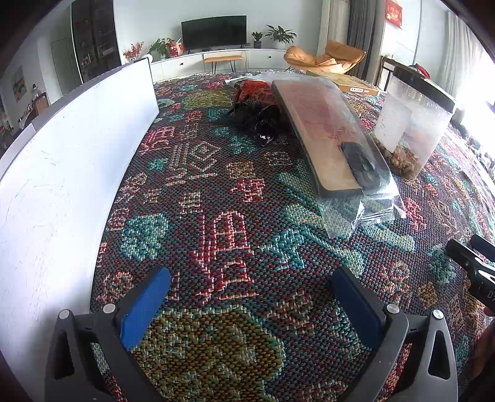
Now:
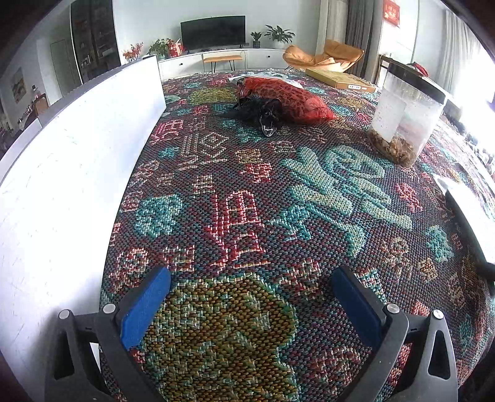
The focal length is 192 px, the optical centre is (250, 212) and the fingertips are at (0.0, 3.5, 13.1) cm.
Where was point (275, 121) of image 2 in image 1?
[272, 129]
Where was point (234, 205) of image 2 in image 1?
[222, 228]
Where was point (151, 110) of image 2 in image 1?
[141, 116]
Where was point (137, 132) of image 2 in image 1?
[128, 141]
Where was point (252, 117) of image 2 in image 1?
[247, 124]
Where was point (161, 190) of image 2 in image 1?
[148, 208]
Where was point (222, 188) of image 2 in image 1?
[210, 207]
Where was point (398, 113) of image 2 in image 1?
[403, 121]
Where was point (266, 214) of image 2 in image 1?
[257, 239]
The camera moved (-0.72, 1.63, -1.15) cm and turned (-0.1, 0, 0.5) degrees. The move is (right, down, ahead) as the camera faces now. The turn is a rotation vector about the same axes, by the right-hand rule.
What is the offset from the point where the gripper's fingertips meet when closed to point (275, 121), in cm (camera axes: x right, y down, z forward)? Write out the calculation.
Match in image 1: (272, 129)
Lens distortion: small
Without the rotation = (272, 129) rotated by (0.1, 0, -0.5) degrees = (271, 128)
Parallax in y = 128 - 121 = 7 px, too small to triangulate
Depth by eye: about 19.9 cm
Right of the camera: about 2.9 cm
Down from the camera: about -10.4 cm
From the fingertips = (right, down, depth) - fingertips = (2.9, -10.4, 19.9) - (0.0, 3.5, 13.1) = (2.9, -13.9, 6.8) cm
Between the fingers? no
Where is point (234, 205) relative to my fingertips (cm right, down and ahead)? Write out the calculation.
Match in image 1: (222, 228)
Lens distortion: small
Without the rotation = (222, 228) rotated by (0.1, 0, -0.5) degrees = (222, 228)
Parallax in y = 228 - 205 = 23 px
Pixels from centre = 228 - 212 = 16 px
Depth = (focal length * move down - pixels from centre * move ahead) / parallax = (192 * 1.63 - 16 * (-1.15)) / 23 = (312.96 - (-18.4)) / 23 = 331.36 / 23 = 14.4 cm
Right of the camera = (x - centre x) * depth / focal length = (234 - 250) * 14.4 / 192 = -1.2 cm
Down from the camera = (y - centre y) * depth / focal length = (205 - 212) * 14.4 / 192 = -0.5 cm
From the fingertips = (right, down, depth) - fingertips = (-1.2, -0.5, 14.4) - (0.0, 3.5, 13.1) = (-1.2, -4.0, 1.3) cm
Between the fingers? no
